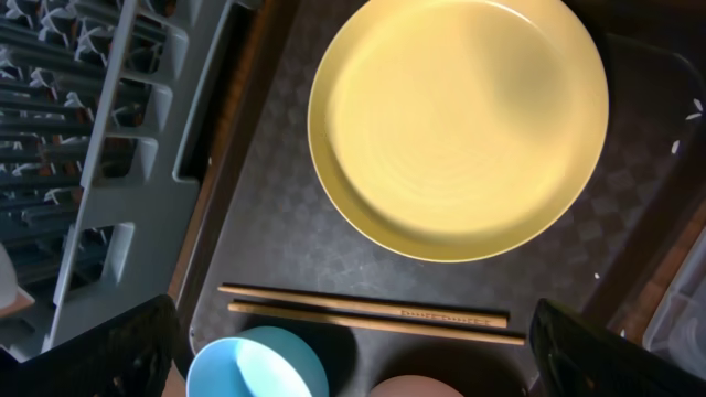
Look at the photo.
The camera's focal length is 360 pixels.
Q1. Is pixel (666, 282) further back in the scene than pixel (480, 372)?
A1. no

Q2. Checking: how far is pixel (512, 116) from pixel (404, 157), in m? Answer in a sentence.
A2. The estimated distance from pixel (404, 157) to pixel (512, 116) is 0.075 m.

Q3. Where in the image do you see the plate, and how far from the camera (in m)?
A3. (458, 121), 0.242 m

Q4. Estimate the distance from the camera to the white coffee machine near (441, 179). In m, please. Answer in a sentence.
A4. No white coffee machine in view, so I can't say.

